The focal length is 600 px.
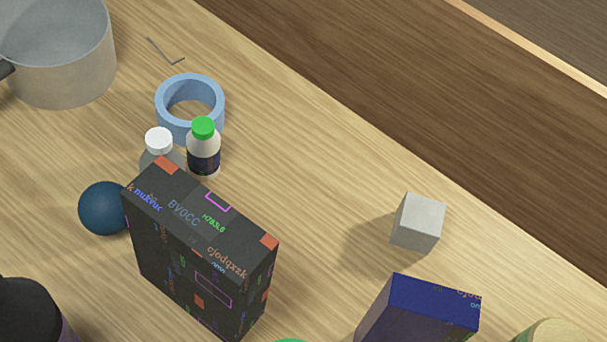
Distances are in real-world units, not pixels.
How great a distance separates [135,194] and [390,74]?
2.190 ft

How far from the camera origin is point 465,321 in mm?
578

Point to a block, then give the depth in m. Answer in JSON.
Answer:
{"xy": [417, 223], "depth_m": 0.786}

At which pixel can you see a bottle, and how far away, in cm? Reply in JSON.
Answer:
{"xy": [18, 327], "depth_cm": 49.4}

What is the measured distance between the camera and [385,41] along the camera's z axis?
108.4 centimetres

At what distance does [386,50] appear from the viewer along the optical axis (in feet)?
3.599

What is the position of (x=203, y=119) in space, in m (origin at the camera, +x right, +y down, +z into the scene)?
(-0.130, -0.067, 0.774)

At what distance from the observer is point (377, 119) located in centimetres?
123.2

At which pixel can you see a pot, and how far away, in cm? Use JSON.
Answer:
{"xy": [38, 39], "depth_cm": 93.6}

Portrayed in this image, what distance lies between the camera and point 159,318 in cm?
72.7

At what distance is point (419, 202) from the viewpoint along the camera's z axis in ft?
2.636

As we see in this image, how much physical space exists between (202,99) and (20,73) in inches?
10.05

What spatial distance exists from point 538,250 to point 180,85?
1.851ft

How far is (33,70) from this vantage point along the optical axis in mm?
798

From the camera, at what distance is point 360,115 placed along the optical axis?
4.132 ft

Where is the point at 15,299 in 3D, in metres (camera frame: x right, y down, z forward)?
(-0.241, 0.107, 0.487)
